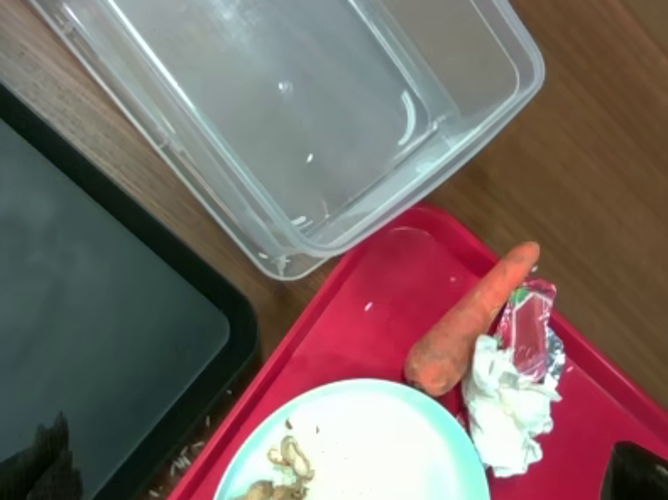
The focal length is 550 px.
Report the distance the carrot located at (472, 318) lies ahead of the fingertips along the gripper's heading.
Approximately 239 millimeters
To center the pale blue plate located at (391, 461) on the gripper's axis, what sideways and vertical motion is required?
33 millimeters right / 191 millimeters down
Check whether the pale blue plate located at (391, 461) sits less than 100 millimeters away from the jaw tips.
No
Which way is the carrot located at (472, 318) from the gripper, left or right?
Right
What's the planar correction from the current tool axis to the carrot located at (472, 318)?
86 millimeters right / 109 millimeters down
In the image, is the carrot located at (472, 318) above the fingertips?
Yes
